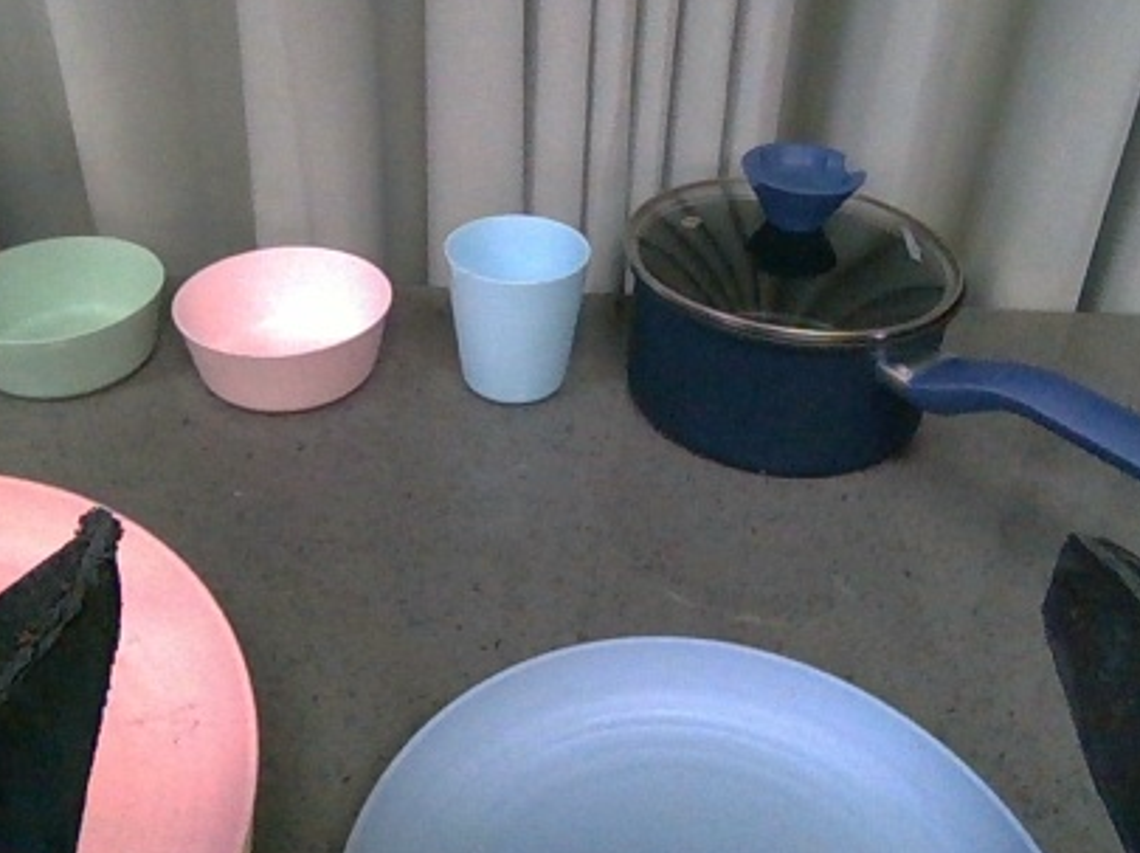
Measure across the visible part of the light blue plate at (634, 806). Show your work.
Physical size ≈ 20.6 cm
Opposite edges: (364, 807), (1006, 807)
Size in pixels = 1006 - 364 = 642 px
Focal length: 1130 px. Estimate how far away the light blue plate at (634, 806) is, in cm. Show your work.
Depth = focal length · physical size / size in pixels = 1130 · 20.6 / 642 = 36.3 cm
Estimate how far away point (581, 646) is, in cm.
40.9
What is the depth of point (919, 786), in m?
0.38
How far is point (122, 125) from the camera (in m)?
0.67
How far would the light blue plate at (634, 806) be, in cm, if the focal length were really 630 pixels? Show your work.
Depth = focal length · physical size / size in pixels = 630 · 20.6 / 642 = 20.2 cm
